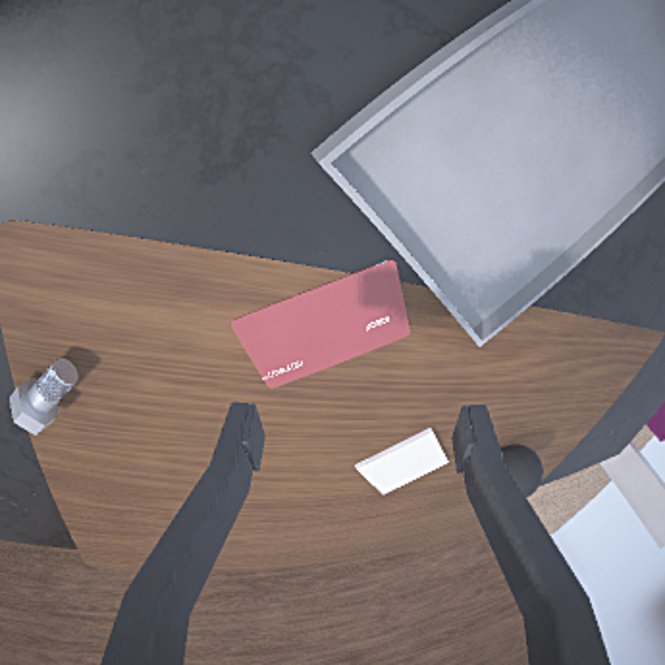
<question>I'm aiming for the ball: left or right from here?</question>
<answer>right</answer>
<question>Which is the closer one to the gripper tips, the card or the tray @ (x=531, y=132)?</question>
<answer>the card</answer>
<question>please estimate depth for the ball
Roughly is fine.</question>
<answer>0.32 m</answer>
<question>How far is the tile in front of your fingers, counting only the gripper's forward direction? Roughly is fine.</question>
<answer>0.09 m</answer>
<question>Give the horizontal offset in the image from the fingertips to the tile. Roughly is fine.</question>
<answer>0.04 m to the right</answer>
